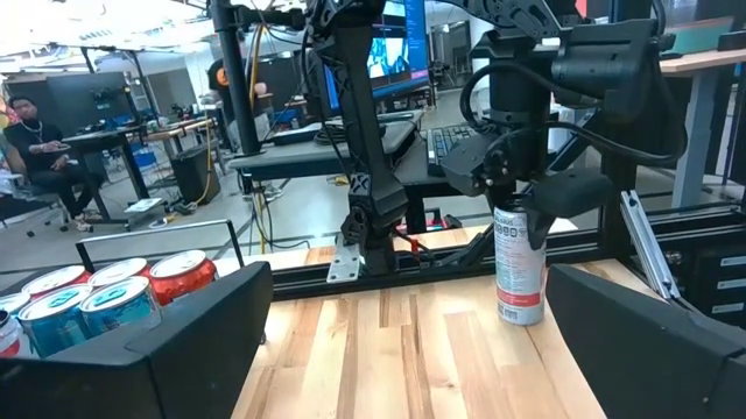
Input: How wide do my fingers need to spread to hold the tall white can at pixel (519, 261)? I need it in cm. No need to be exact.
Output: 6 centimetres
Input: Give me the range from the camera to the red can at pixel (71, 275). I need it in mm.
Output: 397 millimetres
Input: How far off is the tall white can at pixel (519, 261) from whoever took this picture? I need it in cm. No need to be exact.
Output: 43 centimetres
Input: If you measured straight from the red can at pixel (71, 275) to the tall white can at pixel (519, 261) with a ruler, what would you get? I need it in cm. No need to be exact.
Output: 49 centimetres
